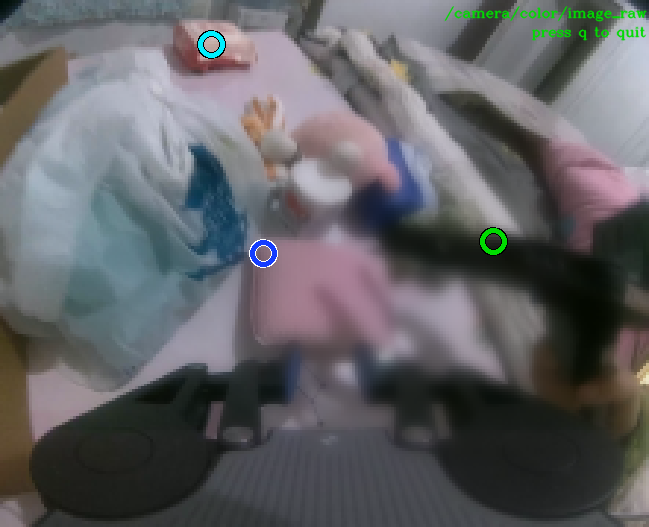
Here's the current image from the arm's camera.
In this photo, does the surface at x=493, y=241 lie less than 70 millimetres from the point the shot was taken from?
No.
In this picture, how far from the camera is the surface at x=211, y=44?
332 millimetres.
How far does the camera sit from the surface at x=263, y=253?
203 millimetres.
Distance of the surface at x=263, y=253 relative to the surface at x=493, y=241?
143 millimetres.
